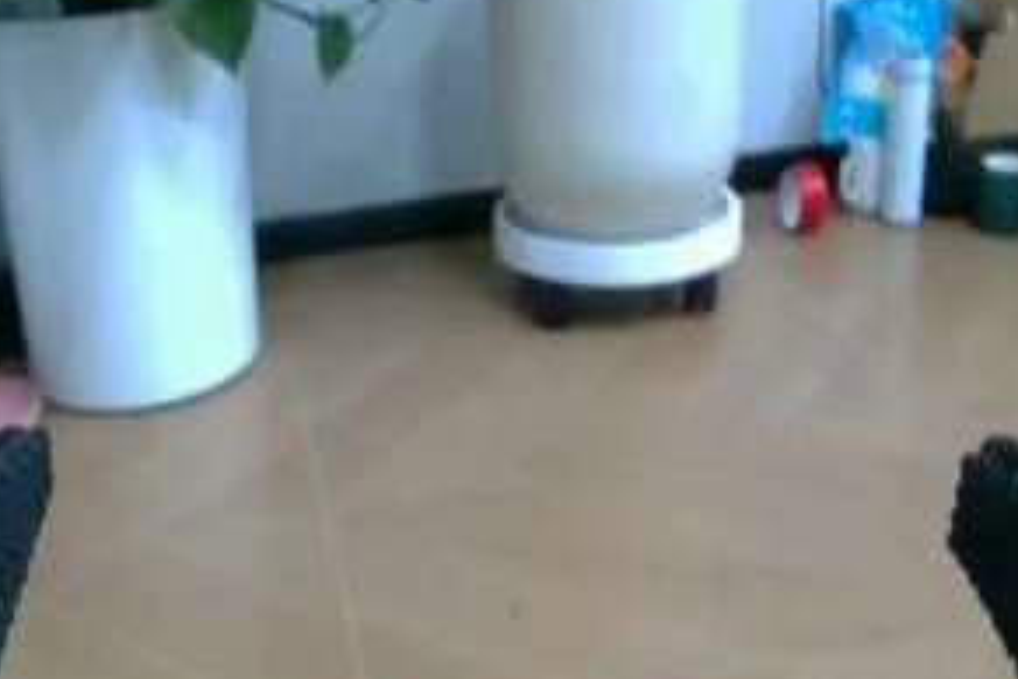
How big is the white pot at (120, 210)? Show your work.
Real size ≈ 33.2 cm
Edges: (8, 220), (248, 200)
Apparent size = sqrt((248 - 8)^2 + (220 - 200)^2) = 241 px
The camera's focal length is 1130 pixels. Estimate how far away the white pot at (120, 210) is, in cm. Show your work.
Depth = focal length * real size / apparent size = 1130 * 33.2 / 241 = 155.7 cm
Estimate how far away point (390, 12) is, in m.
2.03
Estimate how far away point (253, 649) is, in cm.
113.4
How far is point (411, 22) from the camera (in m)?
2.05
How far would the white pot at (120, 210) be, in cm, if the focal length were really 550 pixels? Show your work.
Depth = focal length * real size / apparent size = 550 * 33.2 / 241 = 75.8 cm
